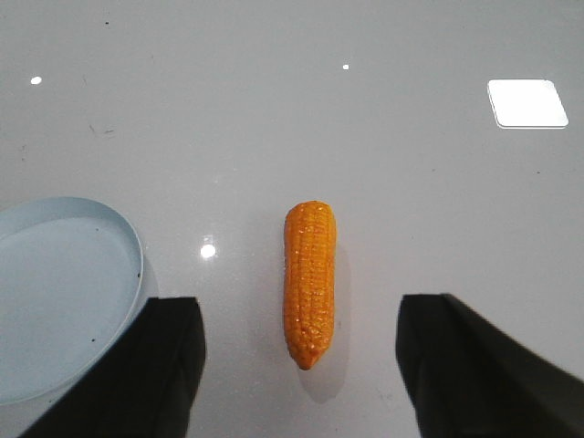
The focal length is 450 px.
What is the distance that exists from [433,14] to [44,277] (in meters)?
0.558

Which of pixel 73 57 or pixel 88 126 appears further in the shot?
pixel 73 57

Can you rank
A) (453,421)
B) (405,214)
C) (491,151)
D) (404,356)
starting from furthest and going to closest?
(491,151), (405,214), (404,356), (453,421)

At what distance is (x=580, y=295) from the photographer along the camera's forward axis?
0.365 metres

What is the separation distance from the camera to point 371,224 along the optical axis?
0.414m

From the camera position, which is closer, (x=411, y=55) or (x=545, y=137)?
(x=545, y=137)

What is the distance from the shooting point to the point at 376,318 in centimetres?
36.1

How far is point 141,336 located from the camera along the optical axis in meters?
0.097

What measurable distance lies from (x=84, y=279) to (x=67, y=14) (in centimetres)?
44.3

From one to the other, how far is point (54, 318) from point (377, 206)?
296 millimetres

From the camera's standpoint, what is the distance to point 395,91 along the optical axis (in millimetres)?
519

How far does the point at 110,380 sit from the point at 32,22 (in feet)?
2.329

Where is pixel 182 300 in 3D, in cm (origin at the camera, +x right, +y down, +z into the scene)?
(-2.6, 2.3, 11.0)

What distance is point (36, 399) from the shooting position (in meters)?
0.336

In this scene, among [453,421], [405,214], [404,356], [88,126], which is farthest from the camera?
[88,126]

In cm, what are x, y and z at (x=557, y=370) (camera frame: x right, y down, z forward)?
(4.7, 2.8, 7.9)

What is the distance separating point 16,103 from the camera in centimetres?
53.7

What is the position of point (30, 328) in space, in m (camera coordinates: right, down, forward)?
(-0.210, 0.098, 0.369)

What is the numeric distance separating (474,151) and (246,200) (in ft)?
0.777

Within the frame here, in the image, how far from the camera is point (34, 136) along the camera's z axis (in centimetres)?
50.4

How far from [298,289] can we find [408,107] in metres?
0.273

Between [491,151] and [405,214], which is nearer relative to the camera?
[405,214]

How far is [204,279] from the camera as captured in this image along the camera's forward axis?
1.276ft
